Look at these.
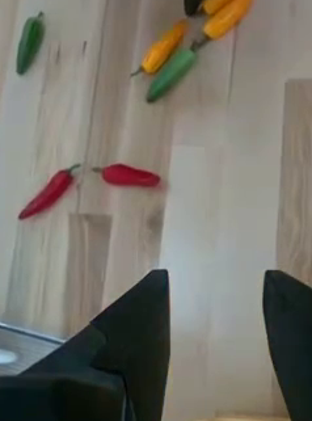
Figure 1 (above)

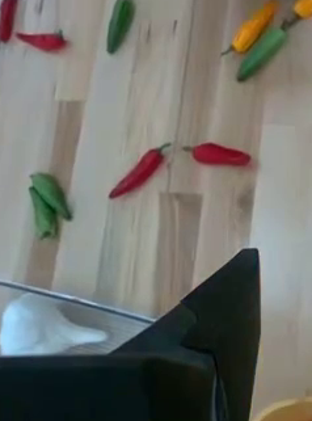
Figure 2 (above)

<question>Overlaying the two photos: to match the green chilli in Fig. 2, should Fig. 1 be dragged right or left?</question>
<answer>right</answer>
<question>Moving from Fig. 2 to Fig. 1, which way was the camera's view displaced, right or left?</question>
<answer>right</answer>
